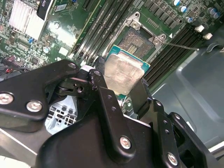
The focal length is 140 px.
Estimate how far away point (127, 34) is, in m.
0.22
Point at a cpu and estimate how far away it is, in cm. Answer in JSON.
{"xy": [124, 71], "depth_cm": 14.4}
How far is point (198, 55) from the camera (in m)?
0.23
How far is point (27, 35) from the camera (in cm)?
22.1
